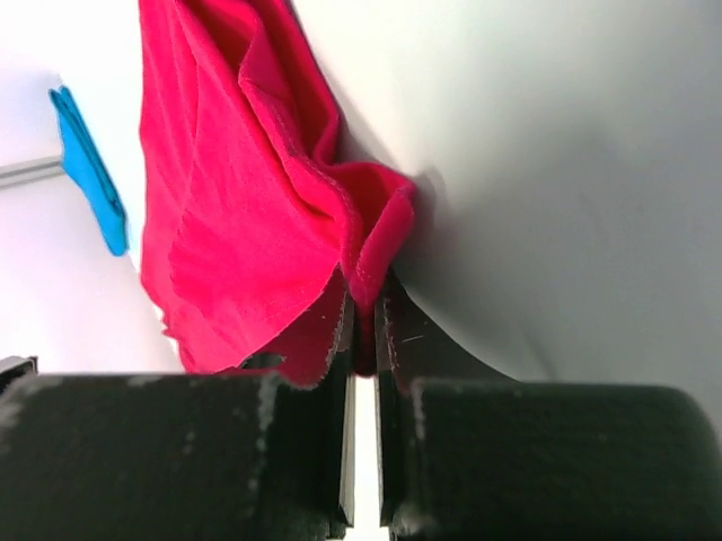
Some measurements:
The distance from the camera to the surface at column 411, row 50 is 12.3 centimetres.
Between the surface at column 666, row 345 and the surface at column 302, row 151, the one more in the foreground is the surface at column 666, row 345.
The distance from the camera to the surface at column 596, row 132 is 9.2 centimetres.
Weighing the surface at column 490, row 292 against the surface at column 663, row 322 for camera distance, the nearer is the surface at column 663, row 322.
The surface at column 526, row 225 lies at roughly 11.1 centimetres from the camera.
